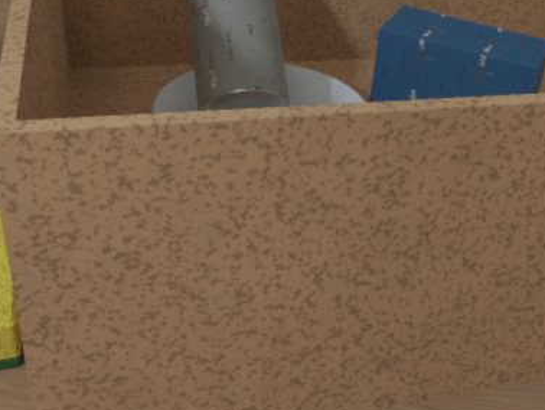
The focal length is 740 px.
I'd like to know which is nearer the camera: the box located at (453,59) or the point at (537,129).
The point at (537,129)
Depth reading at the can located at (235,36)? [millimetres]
522 millimetres
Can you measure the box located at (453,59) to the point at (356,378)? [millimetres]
308 millimetres
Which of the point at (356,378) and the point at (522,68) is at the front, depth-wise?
The point at (356,378)
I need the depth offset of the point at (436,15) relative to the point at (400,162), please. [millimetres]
332 millimetres
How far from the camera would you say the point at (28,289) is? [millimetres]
280 millimetres
